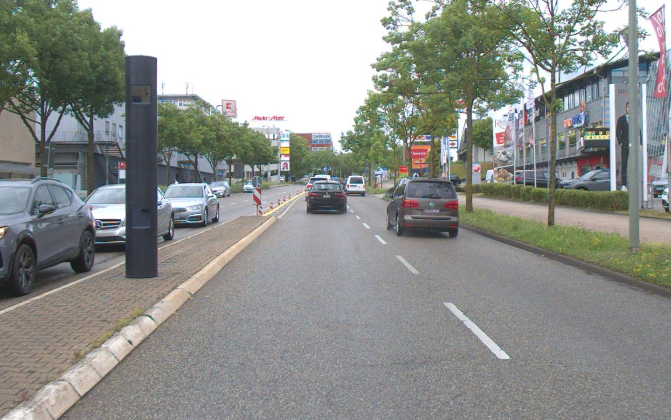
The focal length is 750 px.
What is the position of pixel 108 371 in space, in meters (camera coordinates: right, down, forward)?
(-1.75, 1.18, 5.86)

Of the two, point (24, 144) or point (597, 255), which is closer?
point (597, 255)

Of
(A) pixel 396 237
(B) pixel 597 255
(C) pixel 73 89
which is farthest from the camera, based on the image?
(C) pixel 73 89

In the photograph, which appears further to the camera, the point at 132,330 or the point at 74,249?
the point at 74,249

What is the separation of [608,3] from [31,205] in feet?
44.3

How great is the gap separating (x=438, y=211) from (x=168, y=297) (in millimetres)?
11949

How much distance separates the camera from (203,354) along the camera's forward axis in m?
6.70

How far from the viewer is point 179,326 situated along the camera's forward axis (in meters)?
7.91

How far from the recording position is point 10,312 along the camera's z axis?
8082 millimetres

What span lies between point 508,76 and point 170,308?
21236mm

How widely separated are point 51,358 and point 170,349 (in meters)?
1.20

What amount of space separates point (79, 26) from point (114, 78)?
26.5 ft

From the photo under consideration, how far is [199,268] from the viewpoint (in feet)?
39.6

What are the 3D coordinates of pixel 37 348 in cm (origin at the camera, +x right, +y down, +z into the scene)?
(-247, 109, 632)

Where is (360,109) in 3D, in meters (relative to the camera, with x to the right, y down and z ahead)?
(1.66, -6.27, 49.20)

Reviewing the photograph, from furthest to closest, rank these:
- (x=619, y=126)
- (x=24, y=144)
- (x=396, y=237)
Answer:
(x=24, y=144), (x=619, y=126), (x=396, y=237)

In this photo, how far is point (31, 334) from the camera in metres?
6.86

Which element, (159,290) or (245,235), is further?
(245,235)

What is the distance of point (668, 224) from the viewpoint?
2270 centimetres

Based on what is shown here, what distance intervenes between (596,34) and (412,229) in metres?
6.85

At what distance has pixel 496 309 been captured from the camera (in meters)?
9.21

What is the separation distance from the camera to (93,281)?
10.5 m

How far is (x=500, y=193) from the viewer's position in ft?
164
